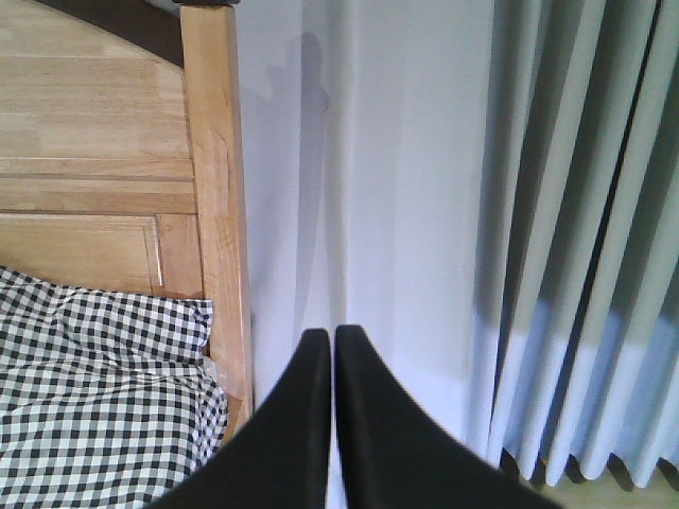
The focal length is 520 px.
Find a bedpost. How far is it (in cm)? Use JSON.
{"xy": [208, 27], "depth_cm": 69.8}
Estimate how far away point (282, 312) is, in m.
0.975
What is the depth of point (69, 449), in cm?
63.9
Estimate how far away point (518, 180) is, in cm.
100.1
